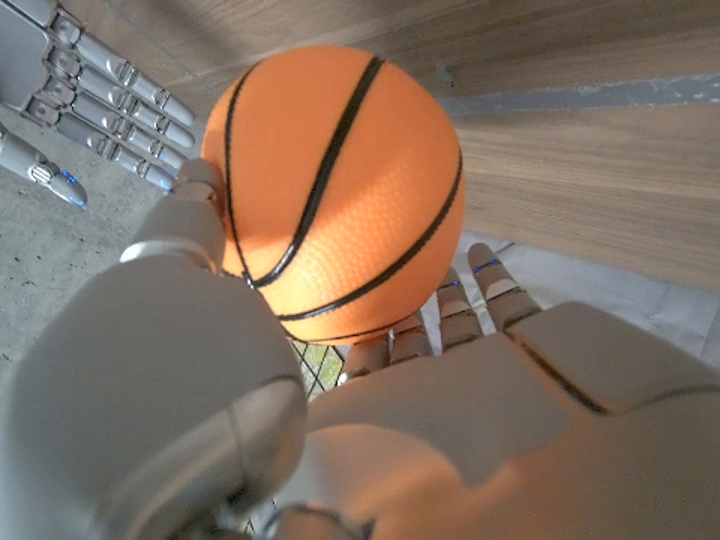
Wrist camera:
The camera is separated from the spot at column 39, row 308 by 63.0 cm.
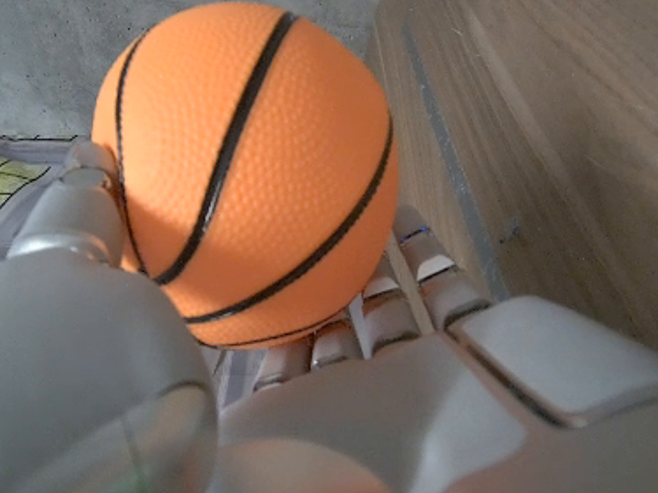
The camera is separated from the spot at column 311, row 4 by 77.7 cm.
